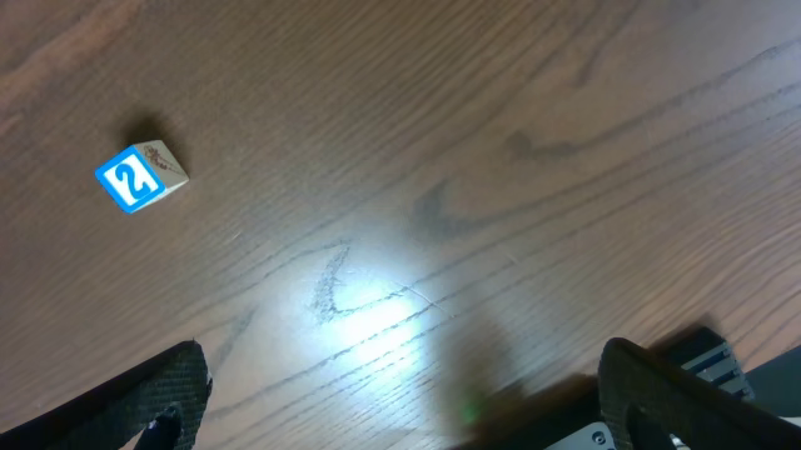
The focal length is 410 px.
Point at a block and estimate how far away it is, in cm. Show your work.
Position in the image: (143, 174)
Edge pixels: (112, 197), (172, 153)
Size in pixels = sqrt((172 - 112)^2 + (197 - 153)^2) = 74 px
Actual size: about 4.1 cm
Depth = focal length * actual size / size in pixels = 410 * 4.1 / 74 = 22.7 cm
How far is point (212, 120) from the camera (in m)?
0.247
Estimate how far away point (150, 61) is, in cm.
23.6
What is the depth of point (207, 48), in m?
0.235
